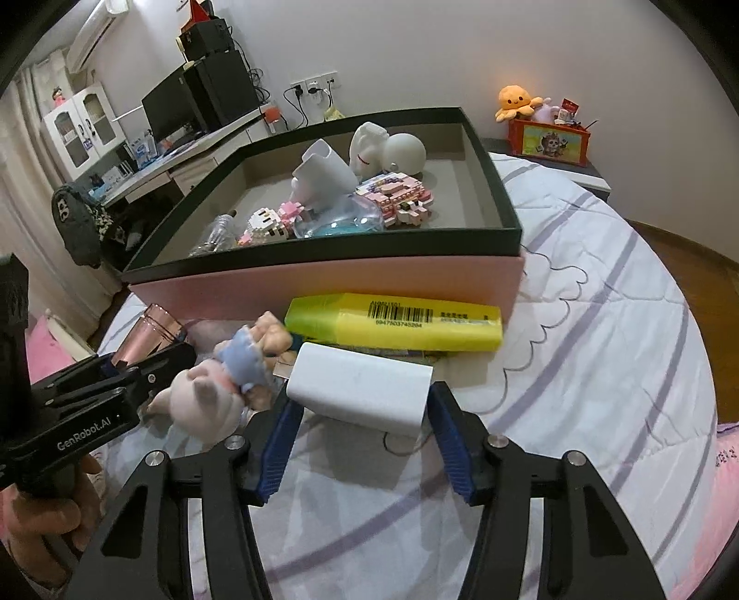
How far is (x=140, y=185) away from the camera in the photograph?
1008mm

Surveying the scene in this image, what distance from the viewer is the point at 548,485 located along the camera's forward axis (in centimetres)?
5.7

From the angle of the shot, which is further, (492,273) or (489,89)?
(489,89)

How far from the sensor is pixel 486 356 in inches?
5.12

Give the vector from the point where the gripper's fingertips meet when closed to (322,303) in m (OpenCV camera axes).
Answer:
(-0.021, -0.043, 0.009)

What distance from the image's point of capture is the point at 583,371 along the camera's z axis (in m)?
0.109

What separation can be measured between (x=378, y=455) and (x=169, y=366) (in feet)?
0.409

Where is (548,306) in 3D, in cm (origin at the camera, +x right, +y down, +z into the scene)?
(10.3, -0.6, 13.5)

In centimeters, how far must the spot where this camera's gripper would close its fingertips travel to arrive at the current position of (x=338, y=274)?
5.7

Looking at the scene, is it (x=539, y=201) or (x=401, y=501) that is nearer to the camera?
(x=401, y=501)

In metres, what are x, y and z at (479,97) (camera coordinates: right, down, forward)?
(0.485, -0.922, 0.864)

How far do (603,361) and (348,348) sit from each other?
0.135 metres

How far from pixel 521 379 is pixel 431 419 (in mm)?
52

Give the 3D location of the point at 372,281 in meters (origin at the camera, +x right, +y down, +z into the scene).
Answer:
(0.004, -0.016, 0.130)

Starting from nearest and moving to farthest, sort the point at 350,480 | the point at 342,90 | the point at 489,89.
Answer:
the point at 350,480 → the point at 489,89 → the point at 342,90

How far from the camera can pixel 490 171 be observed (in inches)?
5.46

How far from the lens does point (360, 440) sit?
0.396 ft

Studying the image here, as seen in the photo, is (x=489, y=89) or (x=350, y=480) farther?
(x=489, y=89)

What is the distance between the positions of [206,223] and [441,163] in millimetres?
255

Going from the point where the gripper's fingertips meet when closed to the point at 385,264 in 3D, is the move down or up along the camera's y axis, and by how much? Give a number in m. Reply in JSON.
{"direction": "up", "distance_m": 0.059}

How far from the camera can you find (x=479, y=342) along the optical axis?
11.8cm

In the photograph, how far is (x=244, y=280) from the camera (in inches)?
5.81

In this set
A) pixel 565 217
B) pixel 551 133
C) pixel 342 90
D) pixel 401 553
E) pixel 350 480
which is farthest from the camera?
pixel 342 90

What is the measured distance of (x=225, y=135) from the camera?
91.0 centimetres

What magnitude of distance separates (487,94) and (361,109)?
0.572 m

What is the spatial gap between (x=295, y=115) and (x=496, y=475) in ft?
5.015

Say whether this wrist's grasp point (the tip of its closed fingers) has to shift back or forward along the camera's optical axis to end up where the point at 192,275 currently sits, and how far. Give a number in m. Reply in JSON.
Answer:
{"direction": "forward", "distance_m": 0.024}
